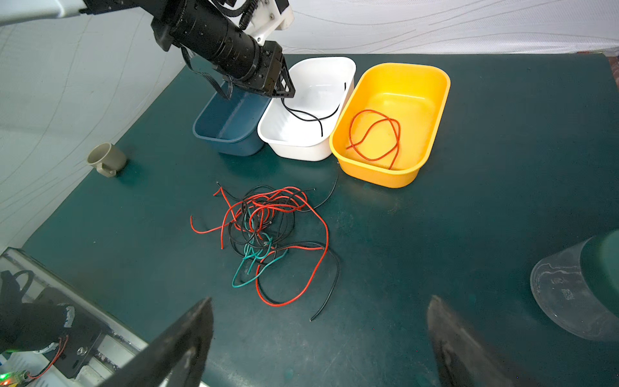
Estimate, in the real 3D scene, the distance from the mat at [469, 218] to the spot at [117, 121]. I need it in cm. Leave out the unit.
94.1

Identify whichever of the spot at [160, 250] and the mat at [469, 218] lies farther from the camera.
spot at [160, 250]

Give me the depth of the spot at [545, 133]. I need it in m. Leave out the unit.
0.369

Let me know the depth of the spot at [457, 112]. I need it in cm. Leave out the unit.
43.1

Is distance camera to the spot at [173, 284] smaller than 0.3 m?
No.

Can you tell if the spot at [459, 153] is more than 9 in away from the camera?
Yes.

